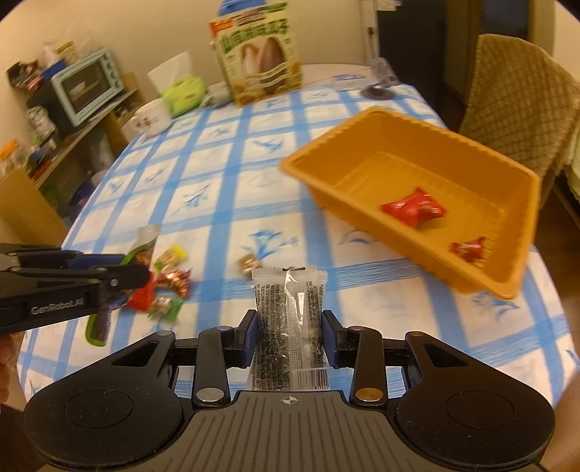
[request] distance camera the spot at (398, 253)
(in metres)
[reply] 0.275 metres
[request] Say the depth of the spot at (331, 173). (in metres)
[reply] 0.343 metres
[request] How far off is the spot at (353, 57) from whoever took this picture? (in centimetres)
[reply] 105.1 centimetres
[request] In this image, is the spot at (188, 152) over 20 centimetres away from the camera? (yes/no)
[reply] yes
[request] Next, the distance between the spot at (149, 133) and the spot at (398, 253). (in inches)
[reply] 26.5 inches
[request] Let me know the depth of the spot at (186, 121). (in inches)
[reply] 24.8 inches
